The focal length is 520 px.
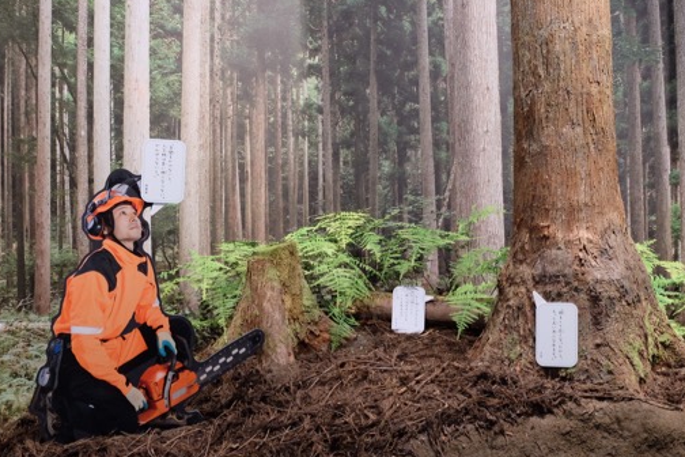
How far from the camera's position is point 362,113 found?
15.0 ft

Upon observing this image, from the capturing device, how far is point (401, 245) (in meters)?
3.79

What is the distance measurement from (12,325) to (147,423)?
47.3 inches

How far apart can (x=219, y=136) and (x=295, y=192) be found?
72 cm

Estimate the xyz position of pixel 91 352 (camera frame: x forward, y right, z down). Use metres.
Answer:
(2.22, -1.07, 0.53)

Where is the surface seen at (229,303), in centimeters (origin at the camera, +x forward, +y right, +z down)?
(319, -70, 46)

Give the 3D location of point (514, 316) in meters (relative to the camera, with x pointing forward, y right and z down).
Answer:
(2.55, 0.86, 0.44)

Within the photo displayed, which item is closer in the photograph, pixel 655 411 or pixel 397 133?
pixel 655 411

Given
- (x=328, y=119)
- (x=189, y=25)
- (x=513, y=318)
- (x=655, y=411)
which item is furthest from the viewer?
(x=328, y=119)

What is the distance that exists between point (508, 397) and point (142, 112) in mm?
2542

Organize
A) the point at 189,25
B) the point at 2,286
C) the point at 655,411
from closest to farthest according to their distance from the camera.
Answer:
the point at 655,411
the point at 2,286
the point at 189,25

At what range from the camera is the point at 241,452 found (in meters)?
2.03

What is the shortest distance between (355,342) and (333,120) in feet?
6.60

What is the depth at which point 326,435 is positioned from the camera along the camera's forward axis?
81.5 inches

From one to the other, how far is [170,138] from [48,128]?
72 cm

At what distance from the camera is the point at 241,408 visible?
236 cm

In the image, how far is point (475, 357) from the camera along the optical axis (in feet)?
8.64

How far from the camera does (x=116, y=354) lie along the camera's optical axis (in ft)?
7.59

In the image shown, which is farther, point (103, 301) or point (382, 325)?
point (382, 325)

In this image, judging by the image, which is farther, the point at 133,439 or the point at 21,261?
the point at 21,261

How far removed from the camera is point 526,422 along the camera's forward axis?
6.95ft

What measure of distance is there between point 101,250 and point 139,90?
1234 mm

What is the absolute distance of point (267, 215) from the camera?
3890 mm
